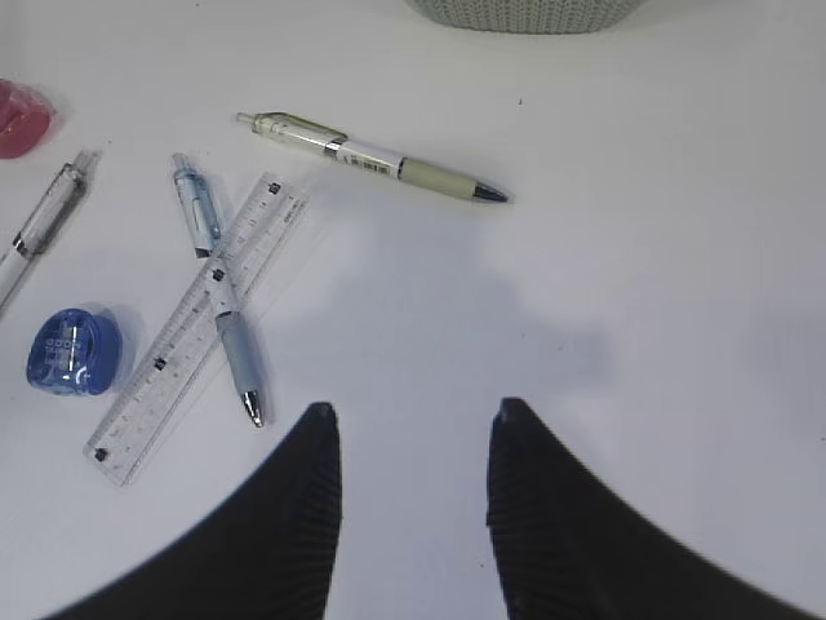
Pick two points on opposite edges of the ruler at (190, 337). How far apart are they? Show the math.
Actual span: about 16.2 cm
Edge pixels: (102, 472), (289, 187)
Span in the image = sqrt((289 - 102)^2 + (472 - 187)^2) = 341 px
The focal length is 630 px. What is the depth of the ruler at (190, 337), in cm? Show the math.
Distance from the camera = focal length * actual span / span in the image = 630 * 16.2 / 341 = 29.9 cm
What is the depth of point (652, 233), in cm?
29.3
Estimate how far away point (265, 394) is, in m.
0.30
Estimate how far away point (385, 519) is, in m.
0.27
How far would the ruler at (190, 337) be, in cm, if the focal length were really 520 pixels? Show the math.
Distance from the camera = focal length * actual span / span in the image = 520 * 16.2 / 341 = 24.7 cm
